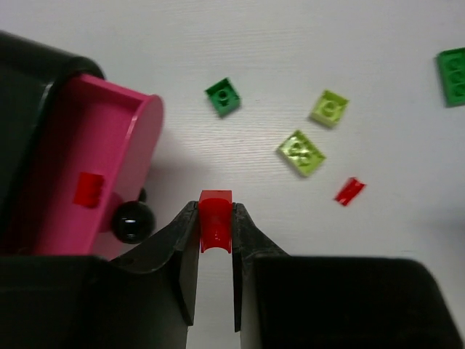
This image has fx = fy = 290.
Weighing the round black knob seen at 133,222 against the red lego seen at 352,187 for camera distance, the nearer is the round black knob.
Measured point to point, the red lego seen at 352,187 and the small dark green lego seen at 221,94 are 7 in apart.
